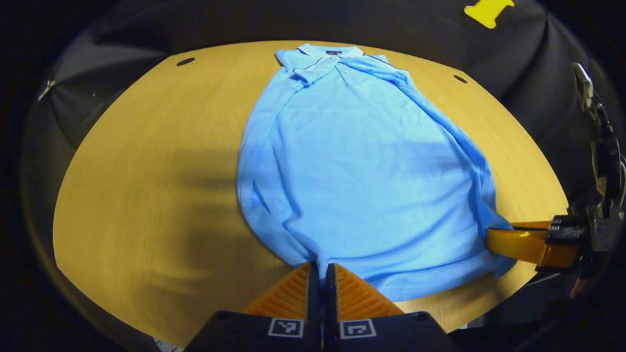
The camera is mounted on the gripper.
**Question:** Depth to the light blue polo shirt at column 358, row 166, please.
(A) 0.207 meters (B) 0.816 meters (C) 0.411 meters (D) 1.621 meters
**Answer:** (A)

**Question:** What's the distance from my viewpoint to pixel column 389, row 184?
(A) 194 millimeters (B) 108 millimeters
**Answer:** (A)

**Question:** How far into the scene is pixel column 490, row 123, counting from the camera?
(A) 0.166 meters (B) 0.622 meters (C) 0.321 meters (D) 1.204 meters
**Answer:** (C)

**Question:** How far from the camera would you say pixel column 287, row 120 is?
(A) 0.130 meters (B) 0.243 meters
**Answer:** (B)

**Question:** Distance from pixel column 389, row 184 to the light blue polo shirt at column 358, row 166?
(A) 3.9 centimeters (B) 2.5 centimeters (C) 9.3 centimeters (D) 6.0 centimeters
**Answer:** (A)

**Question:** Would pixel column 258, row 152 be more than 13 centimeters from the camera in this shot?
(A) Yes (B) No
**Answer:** (A)

